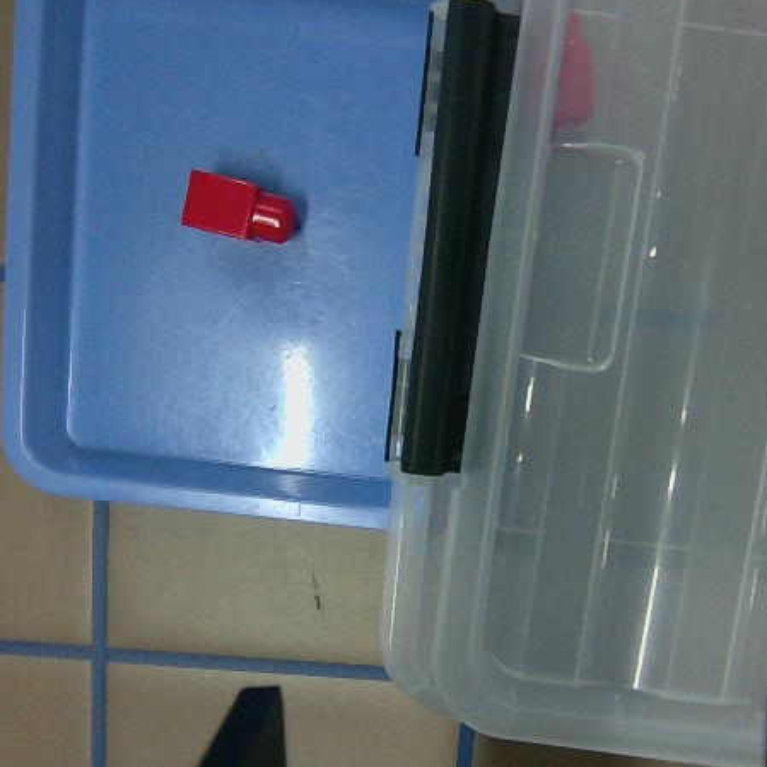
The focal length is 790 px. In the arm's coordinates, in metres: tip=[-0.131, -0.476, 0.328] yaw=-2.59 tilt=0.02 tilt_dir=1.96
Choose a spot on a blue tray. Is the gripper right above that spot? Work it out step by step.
Blue tray: pixel (159, 380)
Going straight down, the gripper lands at: (491, 434)
Gap right in the image ≈ -0.201 m
Gap up in the image ≈ 0.034 m
Image right, in the arm's axes = (cos(yaw), sin(yaw)) = (cos(-2.59), sin(-2.59)) = (-0.852, -0.524)
Image up, in the arm's axes = (-sin(yaw), cos(yaw)) = (0.524, -0.852)
Move = gap right · image right + gap up · image up = -0.201 · (-0.852, -0.524) + 0.034 · (0.524, -0.852) = (0.189, 0.076) m
Goal = tip + move = (-0.131, -0.476) + (0.189, 0.076) = (0.058, -0.400) m
Distance to move = √(0.189² + 0.076²) = 0.204 m
Lined up (within 0.02 m)? 0.204 ≥ 0.02, so no
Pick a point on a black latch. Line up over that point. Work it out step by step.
Black latch: pixel (450, 234)
Going straight down, the gripper lands at: (491, 434)
Gap right in the image ≈ -0.019 m
Gap up in the image ≈ 0.104 m
Image right, in the arm's axes = (cos(yaw), sin(yaw)) = (cos(-2.59), sin(-2.59)) = (-0.852, -0.524)
Image up, in the arm's axes = (-sin(yaw), cos(yaw)) = (0.524, -0.852)
Move = gap right · image right + gap up · image up = -0.019 · (-0.852, -0.524) + 0.104 · (0.524, -0.852) = (0.071, -0.079) m
Goal = tip + move = (-0.131, -0.476) + (0.071, -0.079) = (-0.060, -0.555) m
Distance to move = √(0.071² + (-0.079)²) = 0.106 m
Lined up before moving (within 0.02 m)? 0.106 ≥ 0.02, so no
